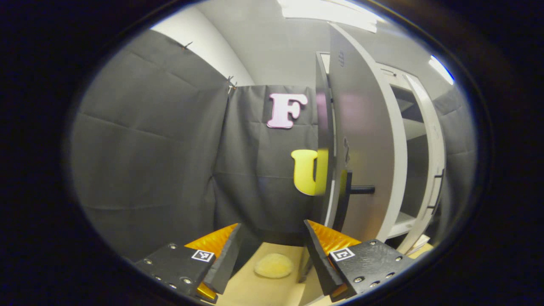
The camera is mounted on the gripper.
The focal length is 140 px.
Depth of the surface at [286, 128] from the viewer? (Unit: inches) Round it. Roughly 36 in from the viewpoint.
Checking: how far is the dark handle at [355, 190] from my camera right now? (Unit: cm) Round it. 12 cm.
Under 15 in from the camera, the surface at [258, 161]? no
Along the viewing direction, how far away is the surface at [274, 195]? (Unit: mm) It's about 818 mm away.
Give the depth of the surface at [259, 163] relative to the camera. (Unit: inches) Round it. About 34 in.
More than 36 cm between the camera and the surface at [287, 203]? yes
